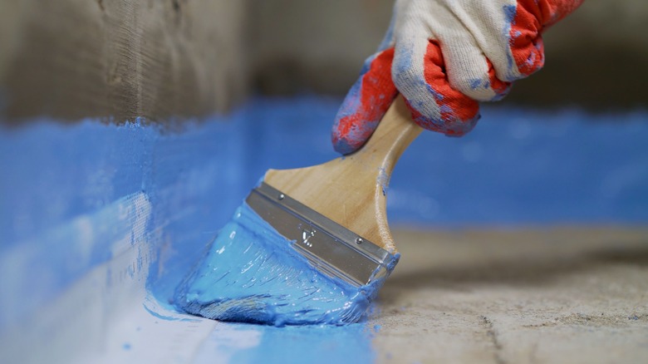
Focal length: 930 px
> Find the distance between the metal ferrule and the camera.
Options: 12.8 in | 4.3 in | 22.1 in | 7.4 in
22.1 in
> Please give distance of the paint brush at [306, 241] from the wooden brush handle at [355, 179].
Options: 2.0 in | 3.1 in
2.0 in
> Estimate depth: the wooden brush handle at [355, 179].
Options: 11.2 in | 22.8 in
22.8 in
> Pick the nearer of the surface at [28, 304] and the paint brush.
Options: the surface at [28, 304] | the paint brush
the surface at [28, 304]
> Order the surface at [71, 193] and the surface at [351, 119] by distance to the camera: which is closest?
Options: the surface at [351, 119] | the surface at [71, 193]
the surface at [71, 193]
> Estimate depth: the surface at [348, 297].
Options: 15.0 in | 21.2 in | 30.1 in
21.2 in
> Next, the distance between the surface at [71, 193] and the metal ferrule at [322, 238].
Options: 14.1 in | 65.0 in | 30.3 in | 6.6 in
6.6 in
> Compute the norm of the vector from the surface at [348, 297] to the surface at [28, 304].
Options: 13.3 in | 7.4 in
7.4 in
